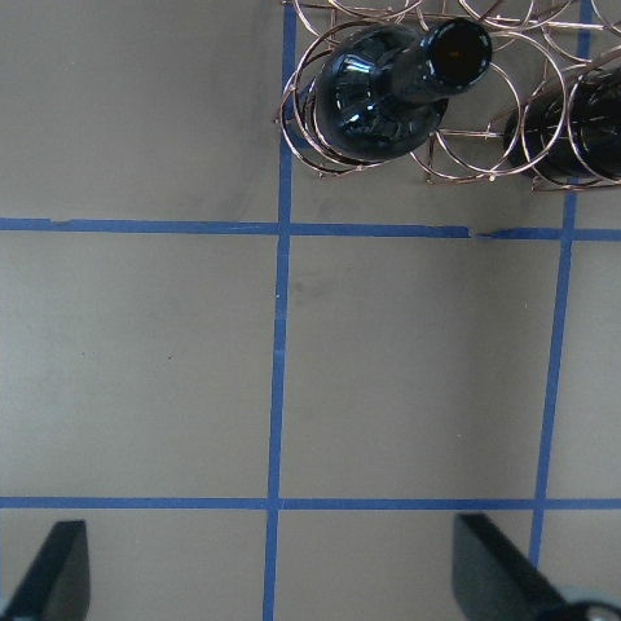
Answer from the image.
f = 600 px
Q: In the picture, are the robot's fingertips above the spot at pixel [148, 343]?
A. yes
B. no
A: B. no
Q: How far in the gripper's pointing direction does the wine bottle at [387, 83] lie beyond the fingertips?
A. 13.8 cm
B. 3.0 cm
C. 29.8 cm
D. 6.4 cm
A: A. 13.8 cm
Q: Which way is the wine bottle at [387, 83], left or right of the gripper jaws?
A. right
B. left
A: A. right
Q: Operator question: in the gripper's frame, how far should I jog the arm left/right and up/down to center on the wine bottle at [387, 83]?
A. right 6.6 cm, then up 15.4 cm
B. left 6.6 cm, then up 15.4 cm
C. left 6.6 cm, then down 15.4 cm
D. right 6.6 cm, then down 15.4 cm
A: A. right 6.6 cm, then up 15.4 cm
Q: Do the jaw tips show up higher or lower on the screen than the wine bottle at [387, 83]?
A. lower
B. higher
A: A. lower
